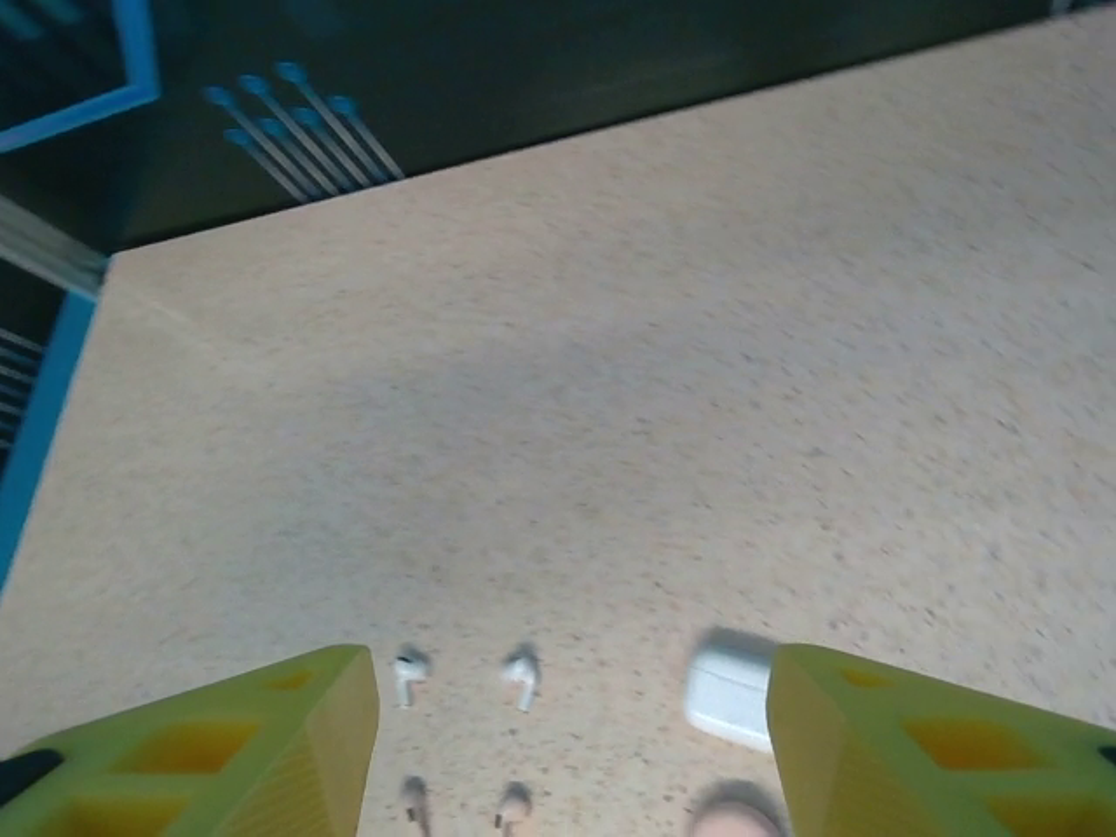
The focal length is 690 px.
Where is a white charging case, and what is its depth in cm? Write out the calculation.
Position in the image: (726, 684)
Edges: (728, 649), (728, 740)
Apparent size = 740 − 649 = 91 px
Real size ≈ 4.5 cm
Distance from the camera = focal length × real size / apparent size = 690 × 4.5 / 91 = 34.1 cm
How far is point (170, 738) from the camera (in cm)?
7.0
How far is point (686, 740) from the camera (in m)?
0.371
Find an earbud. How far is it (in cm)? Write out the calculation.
Position in the image: (520, 670)
Edges: (513, 656), (534, 697)
Apparent size = √((534 − 513)² + (697 − 656)²) = 46 px
Real size ≈ 2.7 cm
Distance from the camera = focal length × real size / apparent size = 690 × 2.7 / 46 = 40.5 cm
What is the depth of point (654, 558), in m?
0.412
